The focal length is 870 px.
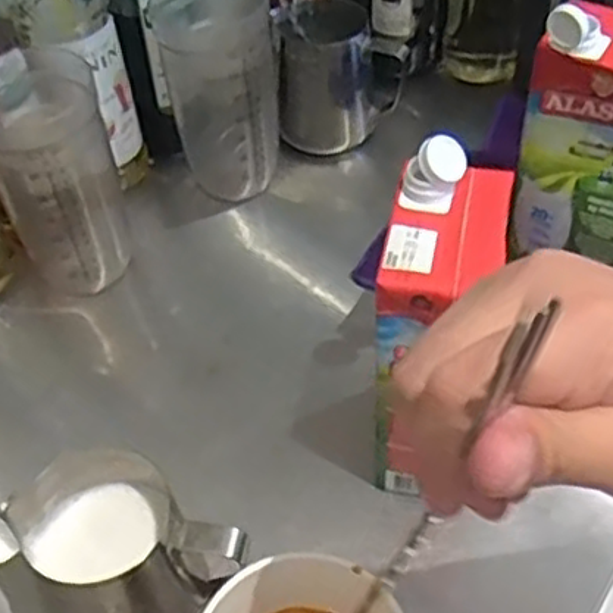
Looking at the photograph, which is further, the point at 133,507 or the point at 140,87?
the point at 140,87

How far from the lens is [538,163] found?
1.965 feet

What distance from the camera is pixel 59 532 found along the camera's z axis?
0.48m

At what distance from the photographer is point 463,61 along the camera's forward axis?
86.0cm

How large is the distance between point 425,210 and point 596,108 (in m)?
0.18

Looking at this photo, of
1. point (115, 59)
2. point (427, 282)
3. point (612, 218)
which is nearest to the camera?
point (427, 282)

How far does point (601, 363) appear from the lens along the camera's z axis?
0.21 metres

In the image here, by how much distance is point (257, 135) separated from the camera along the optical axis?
71.5 centimetres

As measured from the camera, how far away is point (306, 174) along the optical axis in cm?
80.9

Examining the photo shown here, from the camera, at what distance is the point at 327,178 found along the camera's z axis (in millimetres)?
812

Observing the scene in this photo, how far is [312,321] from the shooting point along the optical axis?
0.84 m

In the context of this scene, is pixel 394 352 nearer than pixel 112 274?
Yes

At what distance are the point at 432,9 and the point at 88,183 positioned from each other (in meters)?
0.39

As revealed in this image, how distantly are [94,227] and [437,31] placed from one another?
398mm

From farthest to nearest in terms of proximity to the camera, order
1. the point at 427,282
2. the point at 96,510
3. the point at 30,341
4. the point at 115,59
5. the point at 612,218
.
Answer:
1. the point at 30,341
2. the point at 115,59
3. the point at 612,218
4. the point at 96,510
5. the point at 427,282

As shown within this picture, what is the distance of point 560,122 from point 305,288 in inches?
13.14

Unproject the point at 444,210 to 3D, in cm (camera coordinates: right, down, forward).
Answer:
(7.0, -4.9, 44.3)

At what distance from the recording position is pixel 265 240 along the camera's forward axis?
82.6cm

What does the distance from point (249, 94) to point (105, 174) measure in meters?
0.13

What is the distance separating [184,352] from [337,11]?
0.34 metres

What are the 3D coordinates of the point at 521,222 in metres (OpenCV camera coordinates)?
(0.159, -0.062, 0.643)

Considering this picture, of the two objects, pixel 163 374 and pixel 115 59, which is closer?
pixel 115 59

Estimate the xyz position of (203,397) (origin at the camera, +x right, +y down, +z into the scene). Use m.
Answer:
(-0.097, 0.086, 0.832)
